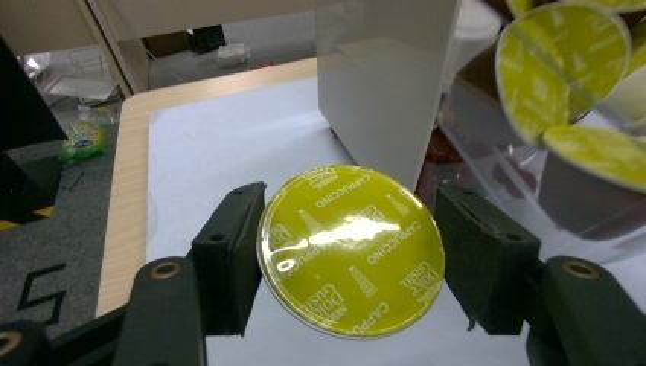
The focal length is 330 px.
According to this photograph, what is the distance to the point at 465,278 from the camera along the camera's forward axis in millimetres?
83

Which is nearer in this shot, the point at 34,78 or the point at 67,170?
the point at 67,170

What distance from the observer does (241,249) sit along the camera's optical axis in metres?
0.07

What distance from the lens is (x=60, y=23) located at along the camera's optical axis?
4.174 ft

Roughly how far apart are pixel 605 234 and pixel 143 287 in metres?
0.14

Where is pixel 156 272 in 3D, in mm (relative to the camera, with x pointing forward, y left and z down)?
(66, 33, 18)

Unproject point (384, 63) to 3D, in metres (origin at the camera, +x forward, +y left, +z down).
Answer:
(0.183, -0.035, -0.066)

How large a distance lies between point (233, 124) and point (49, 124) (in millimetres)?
1176

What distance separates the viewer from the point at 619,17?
0.453ft

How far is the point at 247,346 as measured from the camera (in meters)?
0.19

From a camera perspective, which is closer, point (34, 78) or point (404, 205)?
point (404, 205)

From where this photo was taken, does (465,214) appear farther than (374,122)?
No

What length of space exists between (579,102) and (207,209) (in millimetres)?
244

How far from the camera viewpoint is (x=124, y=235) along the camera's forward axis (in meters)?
0.27

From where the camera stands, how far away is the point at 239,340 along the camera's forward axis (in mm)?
193

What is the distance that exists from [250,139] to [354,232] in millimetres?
253

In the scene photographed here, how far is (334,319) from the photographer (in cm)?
7.8

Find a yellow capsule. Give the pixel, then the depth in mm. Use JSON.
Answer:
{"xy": [351, 247], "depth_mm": 89}
